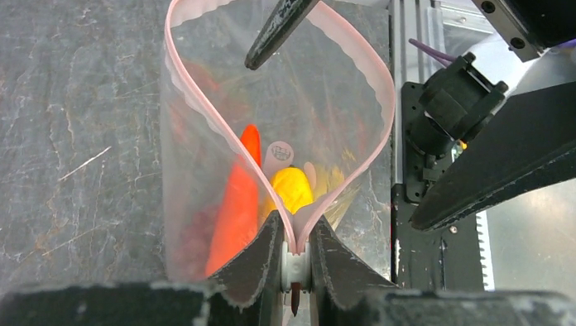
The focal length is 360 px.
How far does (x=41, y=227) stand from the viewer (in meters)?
0.409

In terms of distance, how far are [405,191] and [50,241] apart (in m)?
0.430

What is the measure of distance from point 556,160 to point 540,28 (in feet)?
0.214

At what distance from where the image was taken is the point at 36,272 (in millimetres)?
387

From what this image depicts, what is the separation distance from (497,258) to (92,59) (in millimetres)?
614

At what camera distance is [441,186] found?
144 mm

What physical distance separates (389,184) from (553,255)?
0.777 feet

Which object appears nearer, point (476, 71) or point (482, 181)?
point (482, 181)

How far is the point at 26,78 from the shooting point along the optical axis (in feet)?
1.612

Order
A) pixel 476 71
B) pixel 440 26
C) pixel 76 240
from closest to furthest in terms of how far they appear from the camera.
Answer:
pixel 476 71 → pixel 76 240 → pixel 440 26

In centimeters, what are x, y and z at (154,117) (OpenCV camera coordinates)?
(-17.8, -6.1, 48.6)

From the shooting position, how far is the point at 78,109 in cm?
47.9

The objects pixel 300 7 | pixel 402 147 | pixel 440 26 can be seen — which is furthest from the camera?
pixel 440 26

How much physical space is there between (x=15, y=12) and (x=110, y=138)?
0.863ft

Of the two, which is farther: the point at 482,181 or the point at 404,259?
the point at 404,259

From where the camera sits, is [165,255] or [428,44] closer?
[165,255]

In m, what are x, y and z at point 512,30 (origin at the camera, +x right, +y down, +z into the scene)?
(0.091, -0.054, 0.142)

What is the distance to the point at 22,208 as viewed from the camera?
41.6 centimetres

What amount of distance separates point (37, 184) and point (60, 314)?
48.3 cm

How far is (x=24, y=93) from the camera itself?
1.578ft

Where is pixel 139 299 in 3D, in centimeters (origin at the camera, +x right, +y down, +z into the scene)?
(-1.4, 1.3, 3.3)

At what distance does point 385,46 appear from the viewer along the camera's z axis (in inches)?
23.29

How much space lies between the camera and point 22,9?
542mm
